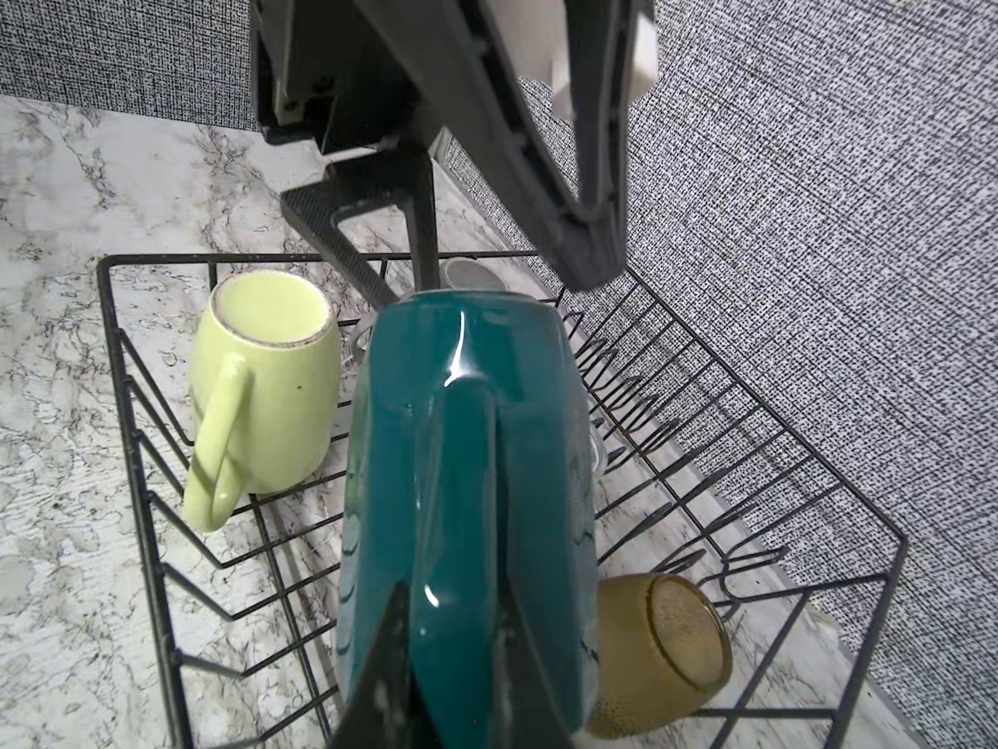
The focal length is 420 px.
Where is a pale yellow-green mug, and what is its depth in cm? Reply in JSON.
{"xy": [267, 346], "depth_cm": 19.4}
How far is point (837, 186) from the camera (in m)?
0.375
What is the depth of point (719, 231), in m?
0.453
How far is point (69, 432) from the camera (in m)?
0.268
